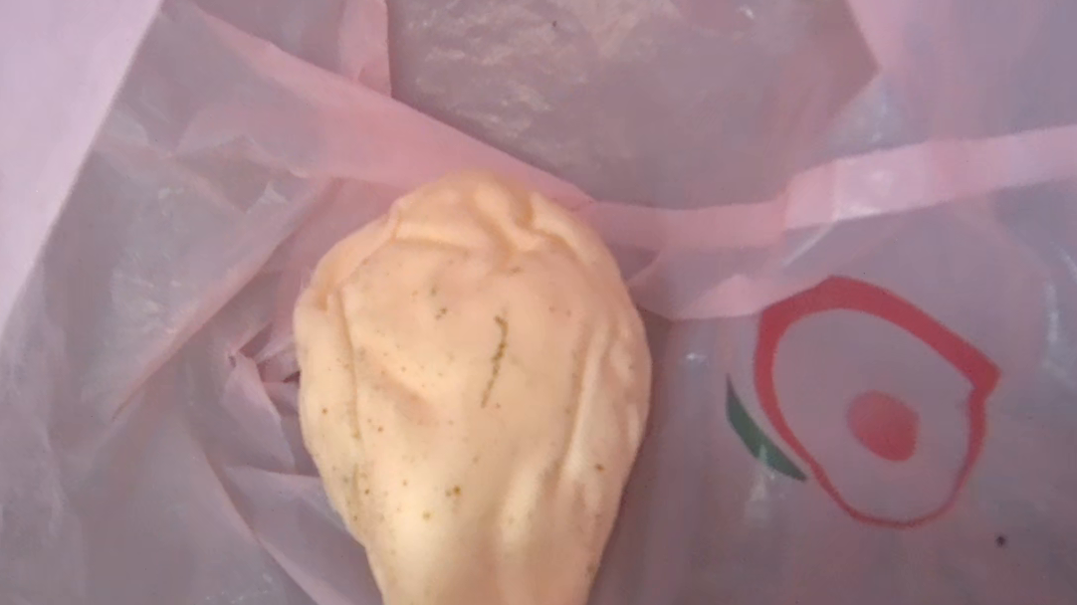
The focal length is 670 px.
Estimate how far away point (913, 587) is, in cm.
12.9
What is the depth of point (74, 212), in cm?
22.4
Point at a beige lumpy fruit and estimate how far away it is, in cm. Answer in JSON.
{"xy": [473, 353], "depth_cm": 11.1}
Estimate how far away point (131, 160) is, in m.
0.221
